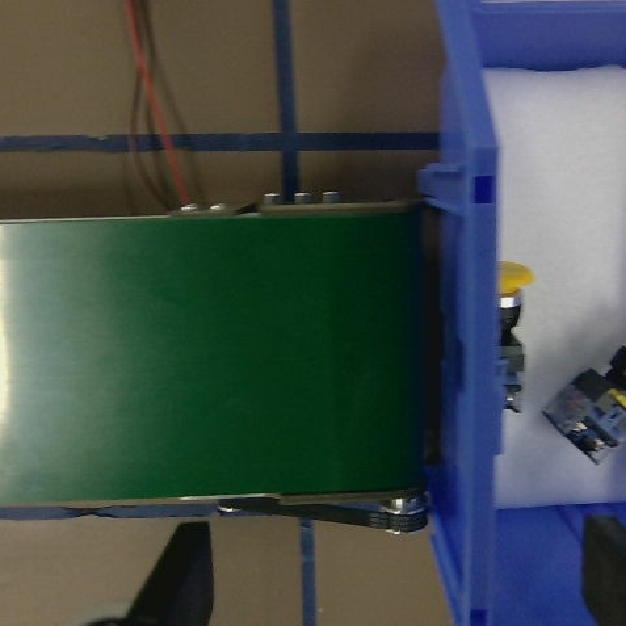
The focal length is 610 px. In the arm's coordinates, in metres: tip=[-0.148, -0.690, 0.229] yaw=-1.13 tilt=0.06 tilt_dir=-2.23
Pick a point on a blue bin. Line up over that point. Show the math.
Blue bin: pixel (509, 563)
Where the gripper would land: (362, 372)
Offset right in the picture ≈ 0.080 m
Offset up in the picture ≈ -0.113 m
Picture right, in the arm's axes = (cos(yaw), sin(yaw)) = (cos(-1.13), sin(-1.13)) = (0.427, -0.904)
Picture up, in the arm's axes = (-sin(yaw), cos(yaw)) = (0.904, 0.427)
Move = offset right × picture right + offset up × picture up = 0.080 × (0.427, -0.904) + (-0.113) × (0.904, 0.427) = (-0.068, -0.121) m
Target = tip + move = (-0.148, -0.690) + (-0.068, -0.121) = (-0.216, -0.811) m
Length of the move = √((-0.068)² + (-0.121)²) = 0.139 m
Already lined up (within 0.02 m)? 0.139 ≥ 0.02, so no
